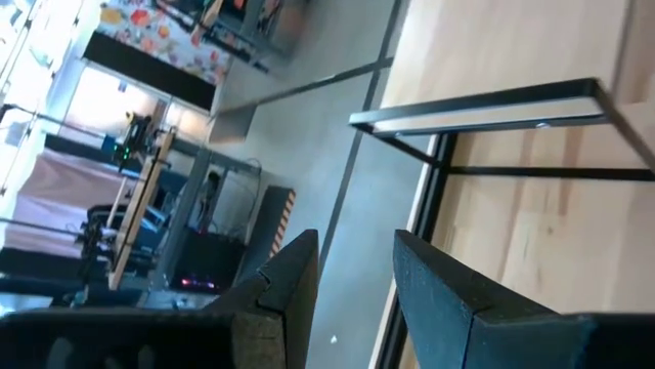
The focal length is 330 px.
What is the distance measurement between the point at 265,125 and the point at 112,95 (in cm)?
254.7

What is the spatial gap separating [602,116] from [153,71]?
554.1cm

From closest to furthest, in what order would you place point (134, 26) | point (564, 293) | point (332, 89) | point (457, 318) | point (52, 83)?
point (457, 318) < point (564, 293) < point (332, 89) < point (52, 83) < point (134, 26)

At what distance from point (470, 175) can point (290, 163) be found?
93.32 inches

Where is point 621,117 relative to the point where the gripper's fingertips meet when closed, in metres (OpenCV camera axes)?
(0.165, -0.061, 0.087)

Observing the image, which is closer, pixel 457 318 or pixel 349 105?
pixel 457 318

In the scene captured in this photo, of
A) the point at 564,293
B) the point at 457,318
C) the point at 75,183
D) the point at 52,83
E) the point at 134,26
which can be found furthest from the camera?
the point at 134,26

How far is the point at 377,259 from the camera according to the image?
5.414ft

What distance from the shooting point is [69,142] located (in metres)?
3.535

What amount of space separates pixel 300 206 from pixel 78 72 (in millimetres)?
3888

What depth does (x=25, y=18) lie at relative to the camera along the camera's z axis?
391.9 cm

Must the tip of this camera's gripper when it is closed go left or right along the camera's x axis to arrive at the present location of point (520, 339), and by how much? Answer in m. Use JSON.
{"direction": "right", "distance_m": 0.018}

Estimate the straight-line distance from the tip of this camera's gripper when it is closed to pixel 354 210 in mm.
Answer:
1803

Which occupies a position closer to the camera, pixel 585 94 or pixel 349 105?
pixel 585 94

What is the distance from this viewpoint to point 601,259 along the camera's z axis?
0.285 meters

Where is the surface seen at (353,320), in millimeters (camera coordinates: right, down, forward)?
(119, 661, 1644)

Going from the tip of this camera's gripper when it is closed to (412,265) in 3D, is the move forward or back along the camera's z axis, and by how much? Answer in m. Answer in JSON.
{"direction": "back", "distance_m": 0.023}

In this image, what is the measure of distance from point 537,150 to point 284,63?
138.73 inches

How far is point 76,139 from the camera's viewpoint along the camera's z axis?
3.581m

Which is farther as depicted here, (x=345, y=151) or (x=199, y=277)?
(x=199, y=277)

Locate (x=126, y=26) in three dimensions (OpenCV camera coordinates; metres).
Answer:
(-2.808, -2.223, 4.532)

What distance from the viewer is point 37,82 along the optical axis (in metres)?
3.984

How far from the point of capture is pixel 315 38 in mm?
3110

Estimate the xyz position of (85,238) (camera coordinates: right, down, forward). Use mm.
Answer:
(-2126, 444, 2857)

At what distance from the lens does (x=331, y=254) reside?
1.941 metres

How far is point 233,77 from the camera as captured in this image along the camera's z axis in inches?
199.01

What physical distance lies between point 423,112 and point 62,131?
4.980m
